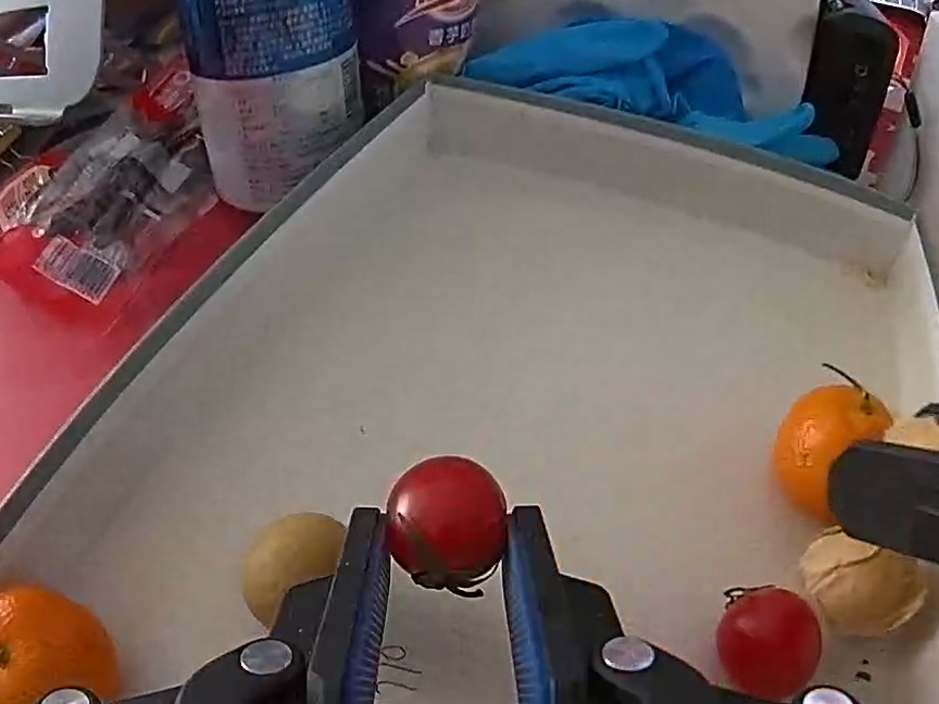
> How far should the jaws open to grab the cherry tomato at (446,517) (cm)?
2.1 cm
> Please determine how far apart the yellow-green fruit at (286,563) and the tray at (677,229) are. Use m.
0.185 m
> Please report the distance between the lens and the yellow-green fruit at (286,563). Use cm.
12.5 cm
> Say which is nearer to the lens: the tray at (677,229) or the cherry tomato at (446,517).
The cherry tomato
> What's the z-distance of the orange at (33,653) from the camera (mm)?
101 mm
